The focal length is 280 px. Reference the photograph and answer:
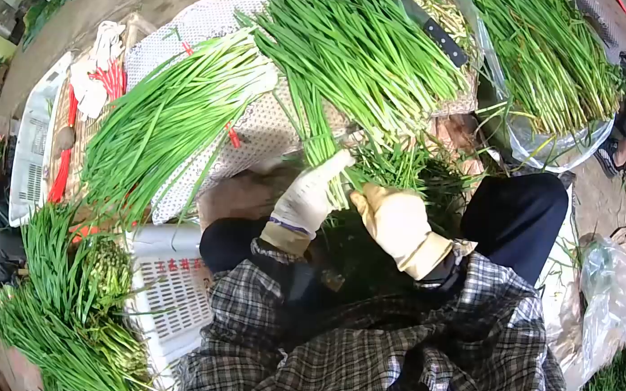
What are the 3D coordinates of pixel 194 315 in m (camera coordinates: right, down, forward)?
(-0.297, 0.300, 0.600)

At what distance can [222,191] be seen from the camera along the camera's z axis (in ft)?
2.54

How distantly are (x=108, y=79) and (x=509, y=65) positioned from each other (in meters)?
0.90

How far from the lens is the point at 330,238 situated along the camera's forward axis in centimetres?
63.2

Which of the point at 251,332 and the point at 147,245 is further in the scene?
the point at 147,245

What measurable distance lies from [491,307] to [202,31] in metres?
0.73

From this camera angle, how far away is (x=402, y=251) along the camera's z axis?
1.087 ft

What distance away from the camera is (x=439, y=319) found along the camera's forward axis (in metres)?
0.28

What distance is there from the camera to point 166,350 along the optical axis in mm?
469

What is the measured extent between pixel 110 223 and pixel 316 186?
437mm

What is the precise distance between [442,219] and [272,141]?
1.423ft

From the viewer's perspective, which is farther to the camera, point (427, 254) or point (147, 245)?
point (147, 245)

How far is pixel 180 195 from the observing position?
47.4cm

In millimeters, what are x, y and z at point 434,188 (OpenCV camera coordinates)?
(303, -18, 642)

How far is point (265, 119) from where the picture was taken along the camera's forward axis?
444mm

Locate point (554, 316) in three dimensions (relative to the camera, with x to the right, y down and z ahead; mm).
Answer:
(858, 429, 622)

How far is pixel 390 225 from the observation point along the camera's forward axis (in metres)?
0.33

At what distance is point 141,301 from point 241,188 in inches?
17.31

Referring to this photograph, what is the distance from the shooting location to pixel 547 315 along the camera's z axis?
0.64 meters

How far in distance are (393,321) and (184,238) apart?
601 millimetres
